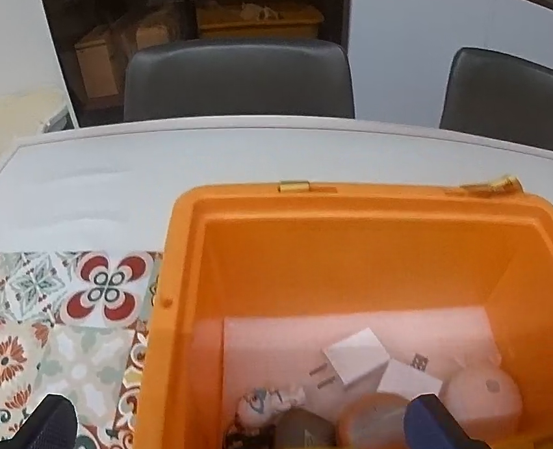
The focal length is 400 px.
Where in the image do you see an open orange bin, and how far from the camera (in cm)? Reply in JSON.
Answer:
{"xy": [369, 240], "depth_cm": 28.6}

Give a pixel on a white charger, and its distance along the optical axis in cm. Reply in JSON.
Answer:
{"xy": [354, 364], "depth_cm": 29.0}

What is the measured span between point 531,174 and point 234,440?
595 millimetres

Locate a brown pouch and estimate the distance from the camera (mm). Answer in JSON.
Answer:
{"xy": [304, 429], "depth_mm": 246}

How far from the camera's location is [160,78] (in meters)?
0.619

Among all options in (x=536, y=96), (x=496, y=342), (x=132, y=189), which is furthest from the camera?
(x=536, y=96)

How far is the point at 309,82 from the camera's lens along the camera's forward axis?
619 mm

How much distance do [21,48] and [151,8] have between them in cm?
59.4

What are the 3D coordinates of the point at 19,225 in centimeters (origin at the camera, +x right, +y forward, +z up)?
(-34.3, 46.0, 0.9)

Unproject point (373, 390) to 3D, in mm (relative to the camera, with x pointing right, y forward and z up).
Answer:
(78, 286, -127)

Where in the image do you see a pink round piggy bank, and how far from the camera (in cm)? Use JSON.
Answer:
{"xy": [483, 396], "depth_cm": 25.7}

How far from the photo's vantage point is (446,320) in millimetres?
344

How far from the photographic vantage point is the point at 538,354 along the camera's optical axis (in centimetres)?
25.8

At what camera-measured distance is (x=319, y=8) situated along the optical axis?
47.65 inches

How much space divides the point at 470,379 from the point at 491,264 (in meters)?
0.100

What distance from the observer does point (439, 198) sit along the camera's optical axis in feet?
0.879

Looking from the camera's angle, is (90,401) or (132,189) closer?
(90,401)

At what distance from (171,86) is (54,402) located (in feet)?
2.022

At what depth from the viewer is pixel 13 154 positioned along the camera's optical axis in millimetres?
597

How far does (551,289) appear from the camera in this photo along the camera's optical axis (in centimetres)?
25.1

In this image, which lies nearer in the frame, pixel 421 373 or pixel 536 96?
pixel 421 373
